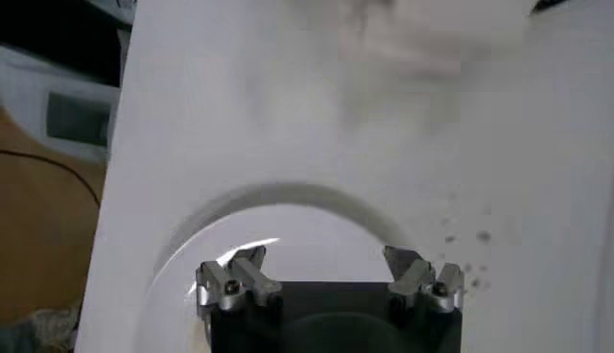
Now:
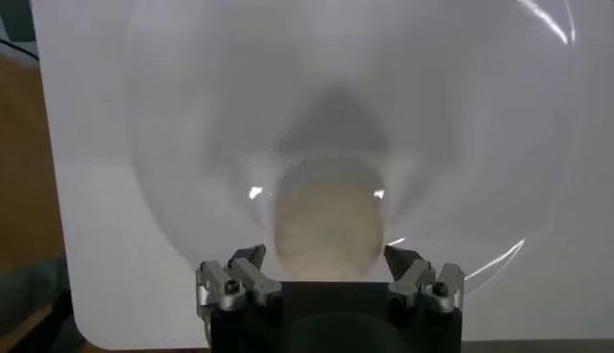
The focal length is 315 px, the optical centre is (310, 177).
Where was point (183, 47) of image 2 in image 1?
[187, 280]
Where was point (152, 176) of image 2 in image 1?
out of view
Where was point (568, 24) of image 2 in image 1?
hidden
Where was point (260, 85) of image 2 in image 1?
hidden
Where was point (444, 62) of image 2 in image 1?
hidden
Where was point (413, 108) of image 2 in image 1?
hidden
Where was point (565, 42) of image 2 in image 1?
hidden
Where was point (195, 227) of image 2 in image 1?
out of view
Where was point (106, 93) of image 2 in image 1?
[128, 294]
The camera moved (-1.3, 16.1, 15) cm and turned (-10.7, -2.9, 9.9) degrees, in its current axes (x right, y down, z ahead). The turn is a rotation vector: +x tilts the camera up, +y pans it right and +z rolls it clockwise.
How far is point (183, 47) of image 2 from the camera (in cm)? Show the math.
In image 1: (187, 280)
Lens distortion: small
Without the rotation = (187, 280) rotated by (10.7, 2.9, -9.9) degrees = (223, 234)
Parallax in y = 234 - 47 = 187 px
Pixels from centre = 234 - 177 = 57 px
Depth = (focal length * move down - pixels from centre * move ahead) / parallax = (315 * 16.1 - 57 * 15) / 187 = (5071.5 - 855) / 187 = 4216.5 / 187 = 22.5 cm
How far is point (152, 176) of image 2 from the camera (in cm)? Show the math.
In image 1: out of view, so can't triangulate
Depth ≈ 24.1 cm
